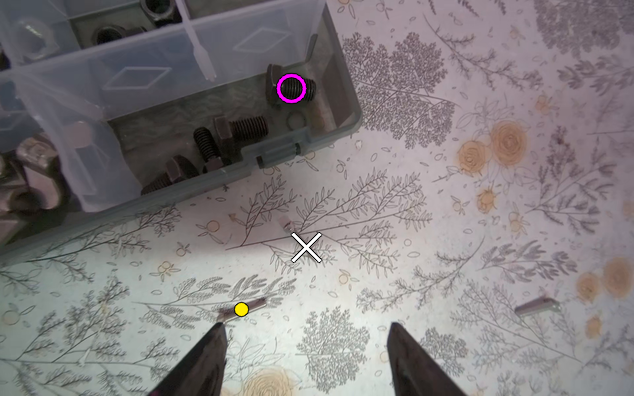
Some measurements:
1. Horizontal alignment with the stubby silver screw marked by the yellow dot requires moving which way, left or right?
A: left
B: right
A
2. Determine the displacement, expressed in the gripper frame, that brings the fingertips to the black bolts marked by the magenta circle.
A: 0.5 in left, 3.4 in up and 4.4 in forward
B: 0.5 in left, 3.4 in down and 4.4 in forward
A
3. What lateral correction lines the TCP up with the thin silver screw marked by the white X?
0.1 in left.
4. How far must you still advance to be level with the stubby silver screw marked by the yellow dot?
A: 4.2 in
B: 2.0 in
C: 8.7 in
B
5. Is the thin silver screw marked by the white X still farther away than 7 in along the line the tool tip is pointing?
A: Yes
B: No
B
